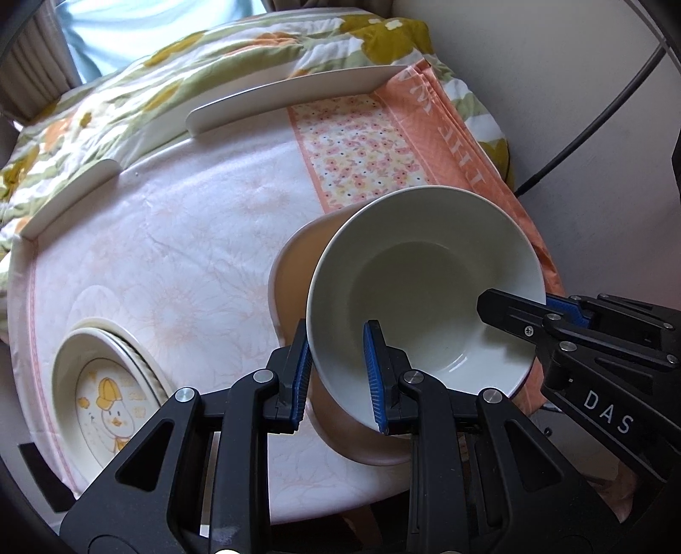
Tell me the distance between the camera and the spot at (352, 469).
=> roughly 15.3 centimetres
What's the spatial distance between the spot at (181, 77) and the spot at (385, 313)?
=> roughly 84.7 centimetres
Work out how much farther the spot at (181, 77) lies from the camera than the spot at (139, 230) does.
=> roughly 32.0 centimetres
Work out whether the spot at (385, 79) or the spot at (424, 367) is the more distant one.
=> the spot at (385, 79)
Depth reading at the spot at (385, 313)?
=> roughly 14.4 centimetres
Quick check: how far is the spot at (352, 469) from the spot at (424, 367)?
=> roughly 10.6 centimetres
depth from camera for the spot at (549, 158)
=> roughly 48.7 centimetres
